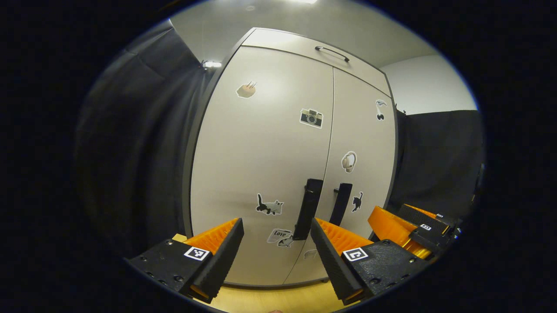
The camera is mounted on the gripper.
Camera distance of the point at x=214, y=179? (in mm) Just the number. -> 221
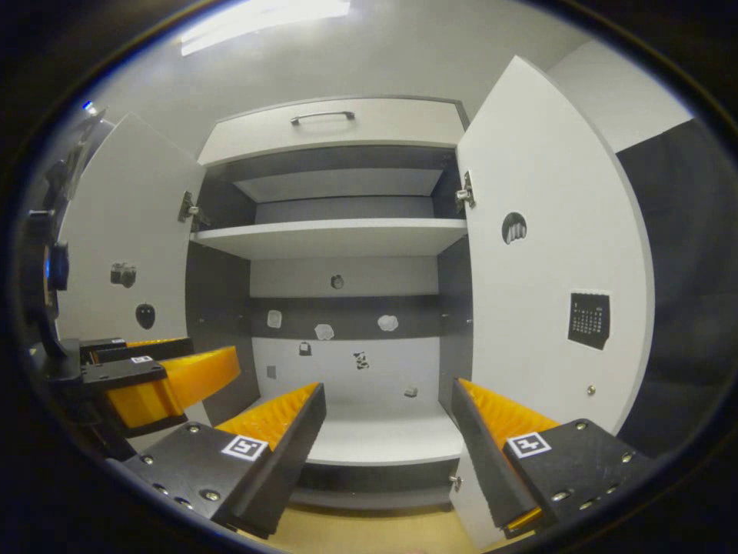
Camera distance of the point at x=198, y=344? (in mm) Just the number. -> 415
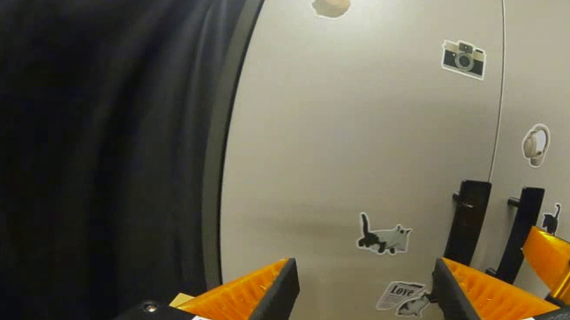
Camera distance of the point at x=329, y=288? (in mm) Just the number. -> 245
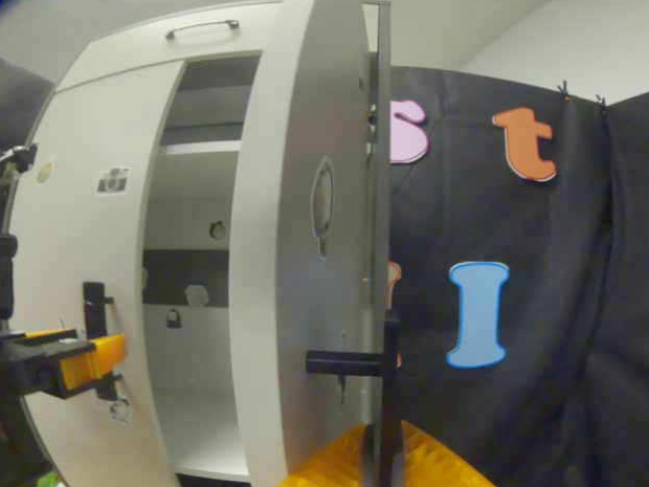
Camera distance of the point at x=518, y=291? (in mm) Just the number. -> 600
